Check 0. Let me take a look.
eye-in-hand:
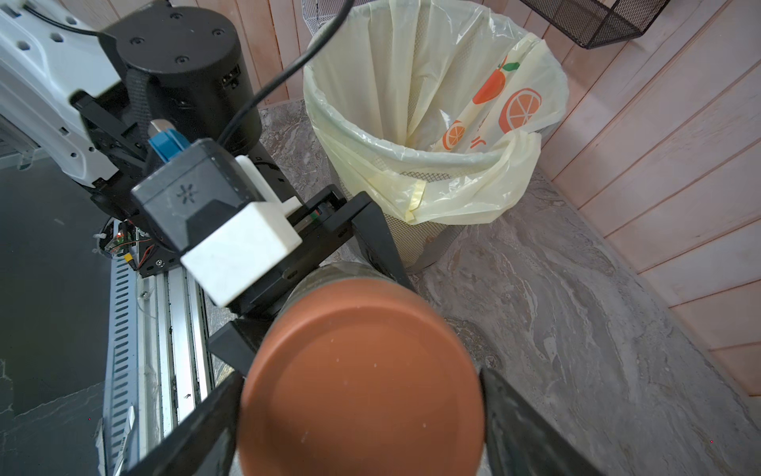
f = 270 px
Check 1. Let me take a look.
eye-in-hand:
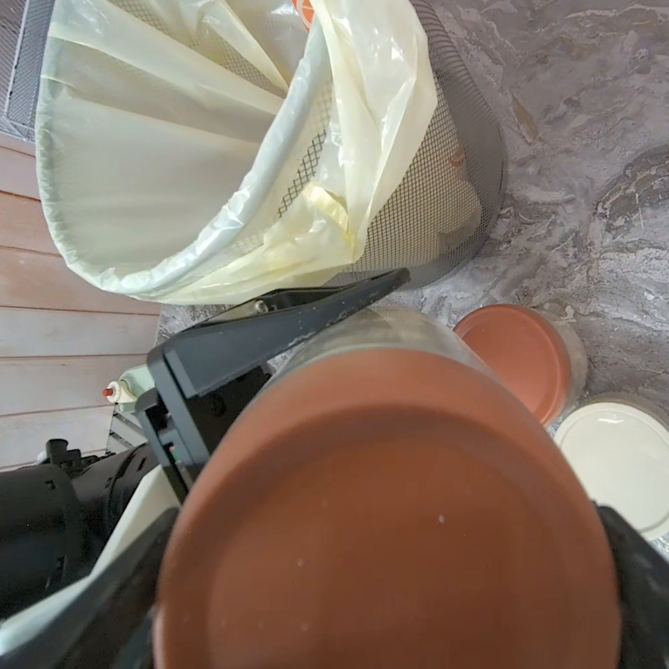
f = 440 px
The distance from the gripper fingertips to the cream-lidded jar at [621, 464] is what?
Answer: 24.4 centimetres
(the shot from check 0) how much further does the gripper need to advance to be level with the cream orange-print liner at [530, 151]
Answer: 15.2 centimetres
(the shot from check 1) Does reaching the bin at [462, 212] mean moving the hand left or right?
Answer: Right
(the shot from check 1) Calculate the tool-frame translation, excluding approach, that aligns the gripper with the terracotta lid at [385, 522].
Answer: 0.1 centimetres to the left, then 2.4 centimetres up
